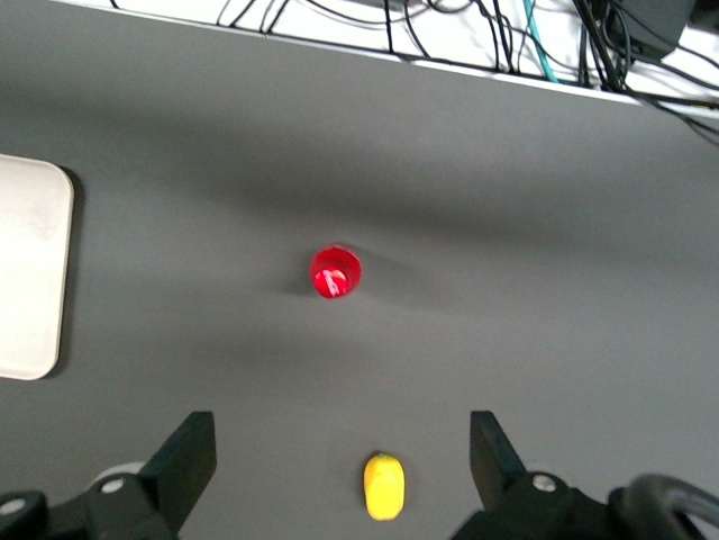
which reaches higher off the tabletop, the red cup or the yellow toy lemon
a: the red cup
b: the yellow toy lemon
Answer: a
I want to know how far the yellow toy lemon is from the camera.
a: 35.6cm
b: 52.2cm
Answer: b
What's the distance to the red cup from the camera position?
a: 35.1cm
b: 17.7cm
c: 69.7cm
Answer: a
